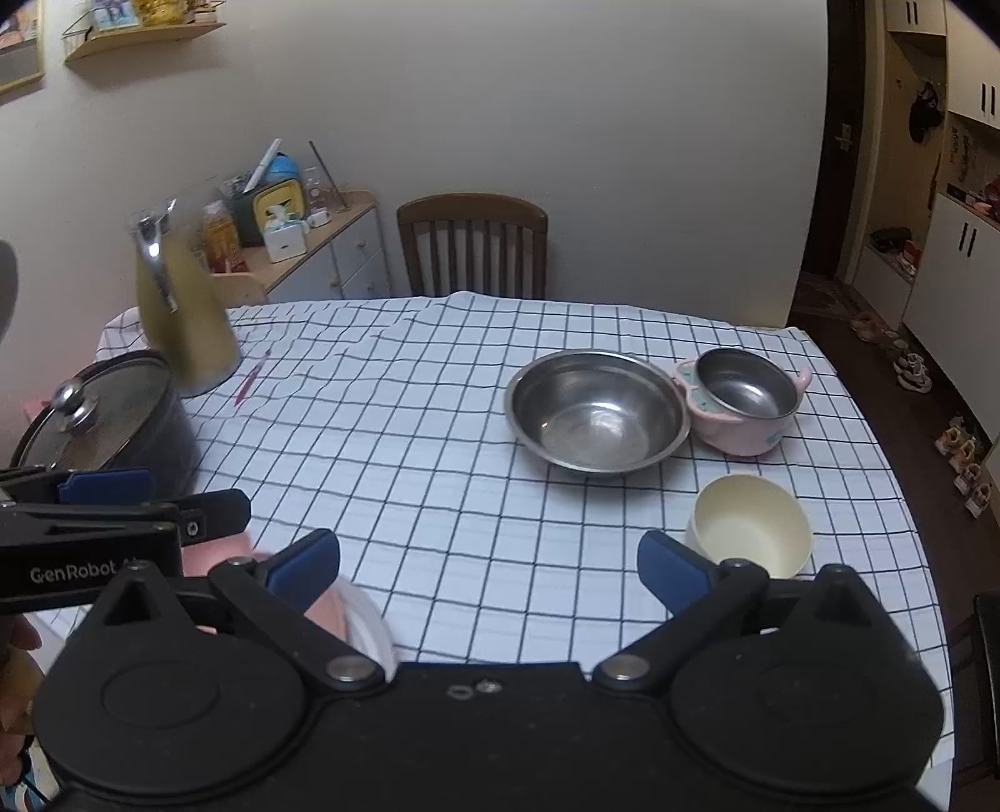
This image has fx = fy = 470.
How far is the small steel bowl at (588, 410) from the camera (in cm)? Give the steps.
Real span ≈ 18.8 cm
Opposite edges: (505, 412), (687, 412)
Span in pixels = 687 - 505 = 182 px
Distance = focal length · real span / span in pixels = 470 · 18.8 / 182 = 48.5 cm
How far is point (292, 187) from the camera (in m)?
1.058
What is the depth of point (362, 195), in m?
1.240
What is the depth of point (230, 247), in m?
0.834
